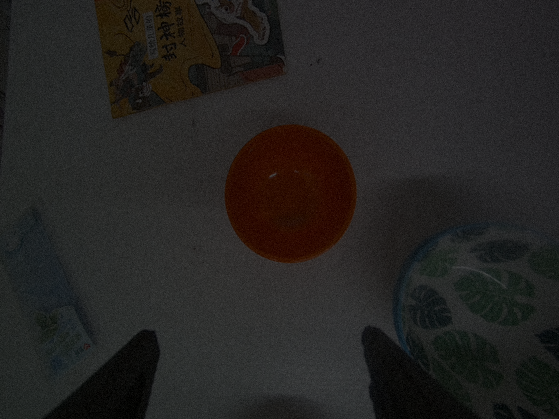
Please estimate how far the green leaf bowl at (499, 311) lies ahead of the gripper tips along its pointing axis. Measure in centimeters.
Approximately 7.1 centimeters.
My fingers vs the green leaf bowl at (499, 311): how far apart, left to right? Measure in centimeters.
It comes to 19.3 centimeters right.
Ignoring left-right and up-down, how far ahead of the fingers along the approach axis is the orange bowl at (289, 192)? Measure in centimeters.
The orange bowl at (289, 192) is 16.4 centimeters ahead.
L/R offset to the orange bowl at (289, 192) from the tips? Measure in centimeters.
Should be 3.1 centimeters right.
